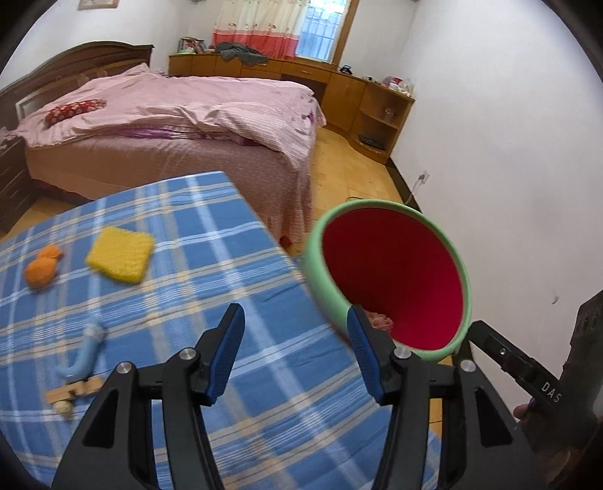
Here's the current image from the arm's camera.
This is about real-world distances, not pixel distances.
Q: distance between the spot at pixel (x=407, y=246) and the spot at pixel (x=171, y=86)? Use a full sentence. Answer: The spot at pixel (x=171, y=86) lies at a distance from the spot at pixel (x=407, y=246) of about 180.3 centimeters.
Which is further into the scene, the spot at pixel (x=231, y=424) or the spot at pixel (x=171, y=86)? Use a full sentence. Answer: Between the spot at pixel (x=231, y=424) and the spot at pixel (x=171, y=86), the greater distance from the camera belongs to the spot at pixel (x=171, y=86).
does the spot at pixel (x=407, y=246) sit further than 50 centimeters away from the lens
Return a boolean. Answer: False
